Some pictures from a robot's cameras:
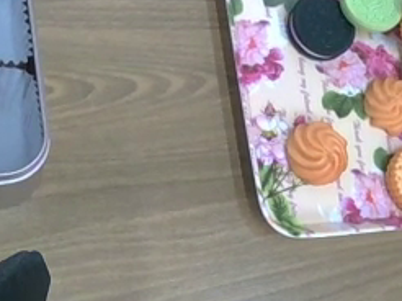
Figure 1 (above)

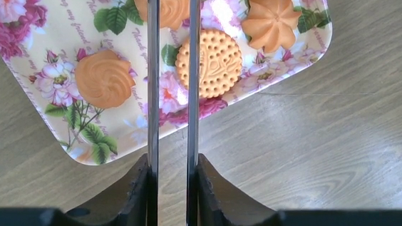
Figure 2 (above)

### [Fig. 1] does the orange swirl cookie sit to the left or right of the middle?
right

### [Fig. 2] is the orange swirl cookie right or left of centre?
left

